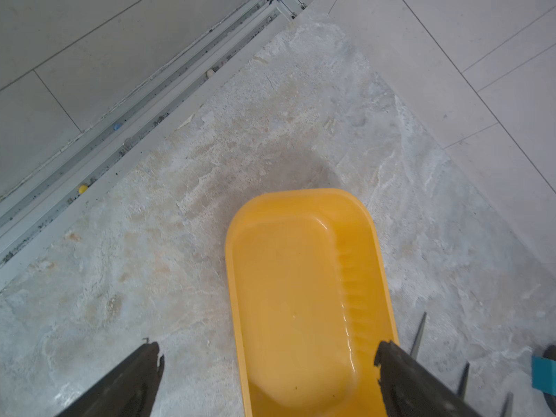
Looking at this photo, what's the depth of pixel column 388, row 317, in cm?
23.2 centimeters

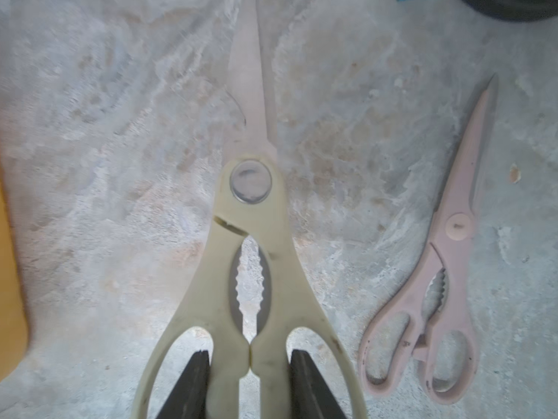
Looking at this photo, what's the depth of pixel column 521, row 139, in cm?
18.2 centimeters

